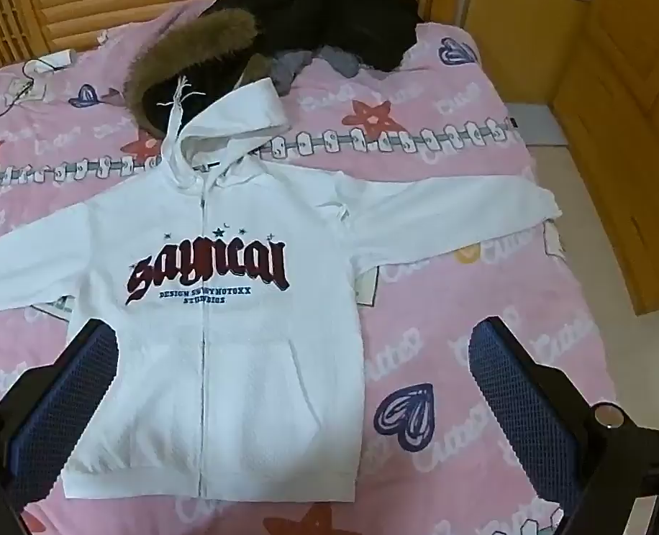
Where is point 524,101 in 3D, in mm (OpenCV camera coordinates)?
(868, -687, 1695)

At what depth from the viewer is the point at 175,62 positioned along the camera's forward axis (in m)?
0.914

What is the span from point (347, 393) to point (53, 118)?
106.2 cm

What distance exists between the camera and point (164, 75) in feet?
3.028

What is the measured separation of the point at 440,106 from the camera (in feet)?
3.575

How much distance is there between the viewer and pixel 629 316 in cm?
127.8

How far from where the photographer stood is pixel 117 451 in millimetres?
655

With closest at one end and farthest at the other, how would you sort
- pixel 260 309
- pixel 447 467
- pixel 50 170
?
1. pixel 447 467
2. pixel 260 309
3. pixel 50 170

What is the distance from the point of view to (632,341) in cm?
123.5

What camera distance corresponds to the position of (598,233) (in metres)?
1.436

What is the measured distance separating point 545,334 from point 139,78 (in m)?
1.059

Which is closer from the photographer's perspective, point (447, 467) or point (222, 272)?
point (447, 467)

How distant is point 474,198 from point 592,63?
0.995m

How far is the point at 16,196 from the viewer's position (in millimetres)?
894

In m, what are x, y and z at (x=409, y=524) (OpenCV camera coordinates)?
(0.137, 0.424, 0.630)

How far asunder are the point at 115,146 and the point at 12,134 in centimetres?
38.0

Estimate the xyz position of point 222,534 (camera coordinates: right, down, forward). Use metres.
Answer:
(-0.159, 0.445, 0.614)

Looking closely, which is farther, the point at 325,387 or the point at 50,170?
the point at 50,170

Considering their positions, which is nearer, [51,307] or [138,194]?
[51,307]

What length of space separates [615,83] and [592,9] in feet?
1.054

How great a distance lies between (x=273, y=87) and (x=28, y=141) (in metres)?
0.710

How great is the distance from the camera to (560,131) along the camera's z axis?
1656mm

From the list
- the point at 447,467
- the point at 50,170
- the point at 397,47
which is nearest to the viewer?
the point at 447,467
